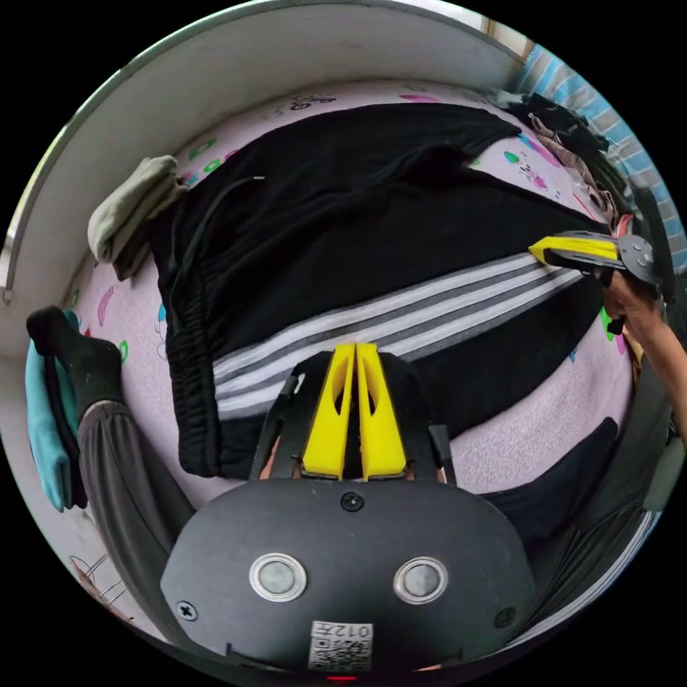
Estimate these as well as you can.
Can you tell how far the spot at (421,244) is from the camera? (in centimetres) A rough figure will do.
19 centimetres
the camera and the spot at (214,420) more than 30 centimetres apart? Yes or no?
No
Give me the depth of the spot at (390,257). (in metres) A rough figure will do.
0.19 metres
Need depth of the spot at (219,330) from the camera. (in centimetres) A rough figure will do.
18 centimetres
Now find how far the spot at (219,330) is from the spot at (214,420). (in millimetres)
89 millimetres
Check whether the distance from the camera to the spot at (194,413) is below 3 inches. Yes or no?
No
